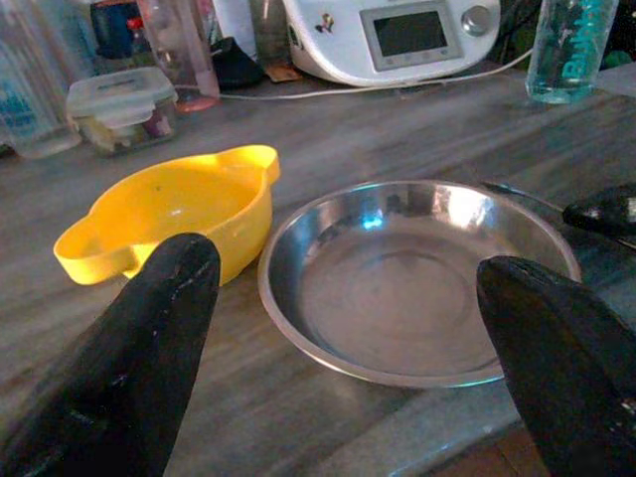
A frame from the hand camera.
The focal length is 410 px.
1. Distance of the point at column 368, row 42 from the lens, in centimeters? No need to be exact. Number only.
49
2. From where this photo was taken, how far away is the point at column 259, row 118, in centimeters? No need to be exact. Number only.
49
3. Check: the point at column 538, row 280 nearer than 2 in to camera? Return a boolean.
false
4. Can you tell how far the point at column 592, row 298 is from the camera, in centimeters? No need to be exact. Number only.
7
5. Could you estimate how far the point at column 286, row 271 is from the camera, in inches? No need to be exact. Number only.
9
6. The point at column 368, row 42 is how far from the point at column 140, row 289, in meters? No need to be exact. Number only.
0.50
